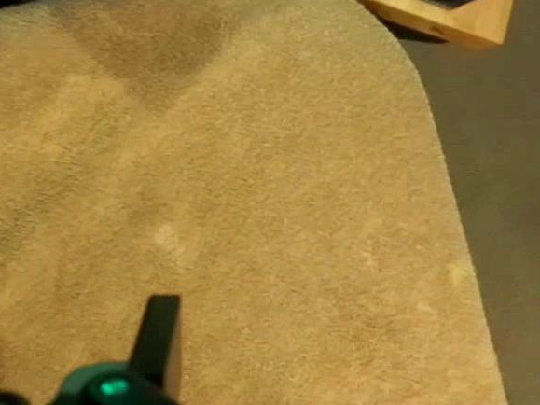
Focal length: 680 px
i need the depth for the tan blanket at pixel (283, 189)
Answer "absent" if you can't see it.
approx. 496 mm
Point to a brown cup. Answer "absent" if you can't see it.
absent
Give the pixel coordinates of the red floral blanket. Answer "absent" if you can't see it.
absent
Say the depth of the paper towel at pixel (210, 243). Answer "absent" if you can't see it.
absent
